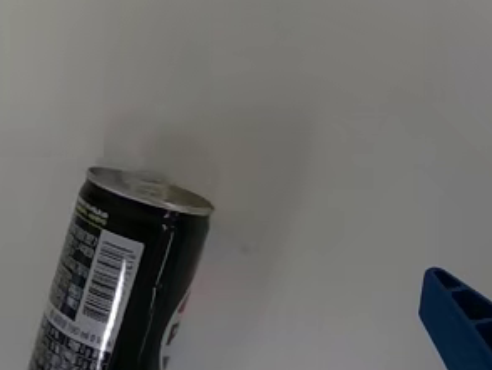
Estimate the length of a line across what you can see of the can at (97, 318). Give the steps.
Physical span ≈ 4.7 cm
Endpoints: (48, 303), (171, 341)
Span in the image = √((171 − 48)² + (341 − 303)²) = 129 px
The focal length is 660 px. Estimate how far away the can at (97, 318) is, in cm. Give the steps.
Distance from the camera = focal length × physical span / span in the image = 660 × 4.7 / 129 = 24.0 cm
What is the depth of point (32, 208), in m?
0.29
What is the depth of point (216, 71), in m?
0.28
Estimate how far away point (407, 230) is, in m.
0.26
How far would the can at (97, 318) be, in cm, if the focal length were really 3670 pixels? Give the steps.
Distance from the camera = focal length × physical span / span in the image = 3670 × 4.7 / 129 = 133.7 cm
